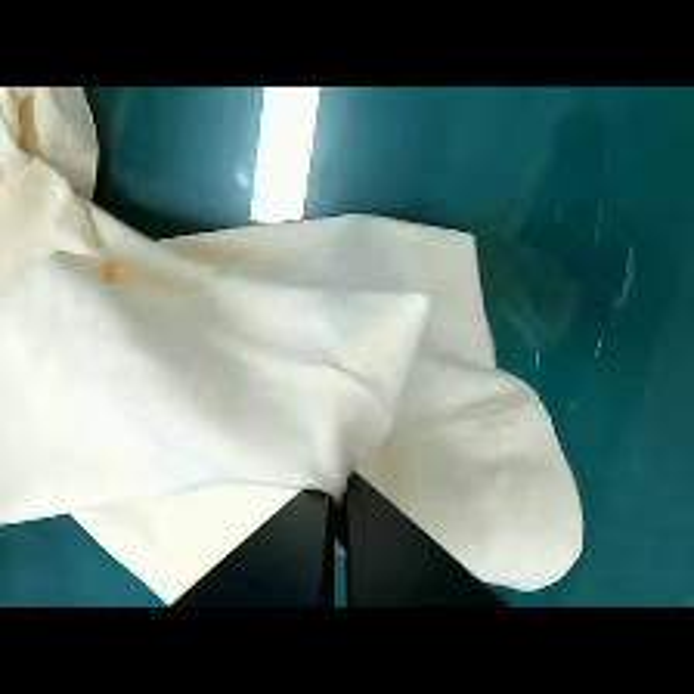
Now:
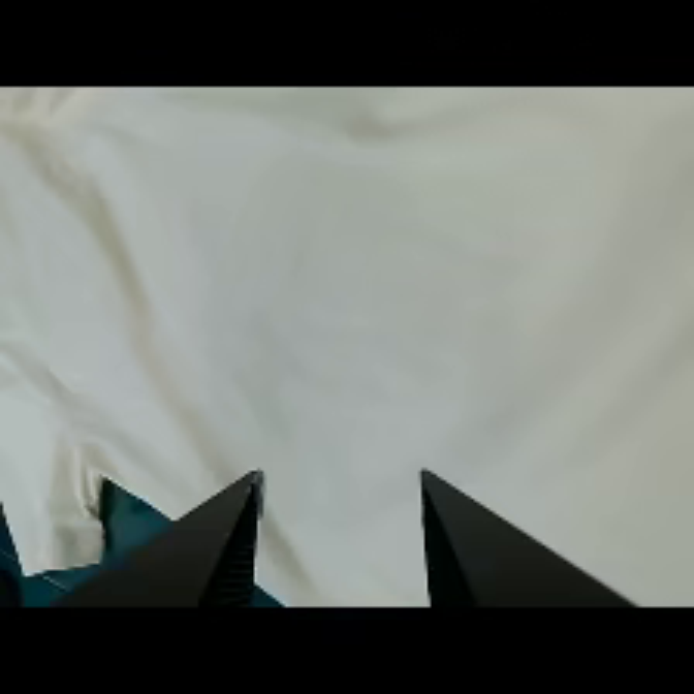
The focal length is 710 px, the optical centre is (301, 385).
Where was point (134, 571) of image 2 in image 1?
on the gripper
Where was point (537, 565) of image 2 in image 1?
on the gripper
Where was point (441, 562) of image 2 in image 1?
on the gripper
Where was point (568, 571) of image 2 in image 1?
on the gripper
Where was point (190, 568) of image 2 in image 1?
on the gripper
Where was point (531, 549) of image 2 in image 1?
on the gripper
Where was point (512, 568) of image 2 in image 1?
on the gripper
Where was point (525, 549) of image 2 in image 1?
on the gripper
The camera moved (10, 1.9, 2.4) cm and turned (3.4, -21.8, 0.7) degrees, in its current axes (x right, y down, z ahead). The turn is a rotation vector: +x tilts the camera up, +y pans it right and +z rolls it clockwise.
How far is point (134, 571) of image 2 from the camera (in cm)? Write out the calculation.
Same point in image 1: it moves with the camera, so can't triangulate
Estimated depth ≈ 11.6 cm
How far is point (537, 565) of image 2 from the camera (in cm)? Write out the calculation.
Same point in image 1: it moves with the camera, so can't triangulate
Estimated depth ≈ 11.4 cm
